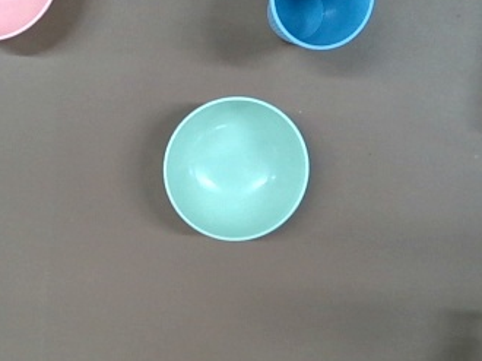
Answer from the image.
Query: If I pad the canvas so the blue cup ends up centred, which side needs the extra padding, left or right?
Result: right
Query: Which half of the frame is the worse place to drop a tool that must not touch the blue cup, right or left?
Result: right
